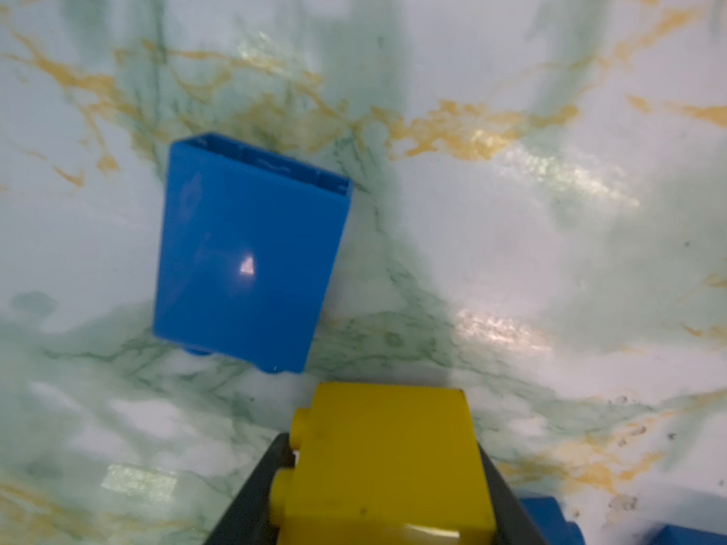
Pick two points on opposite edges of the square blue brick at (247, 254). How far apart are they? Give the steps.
Real span ≈ 3.2 cm
Opposite edges: (163, 231), (329, 278)
Span in pixels = √((329 − 163)² + (278 − 231)²) = 173 px
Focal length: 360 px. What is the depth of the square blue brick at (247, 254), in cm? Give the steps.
Depth = focal length × real span ÷ span in pixels = 360 × 3.2 ÷ 173 = 6.7 cm
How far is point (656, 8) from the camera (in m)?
0.07
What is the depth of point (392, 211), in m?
0.08
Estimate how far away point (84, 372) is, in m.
0.10
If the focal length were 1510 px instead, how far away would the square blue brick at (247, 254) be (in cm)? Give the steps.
Depth = focal length × real span ÷ span in pixels = 1510 × 3.2 ÷ 173 = 27.9 cm
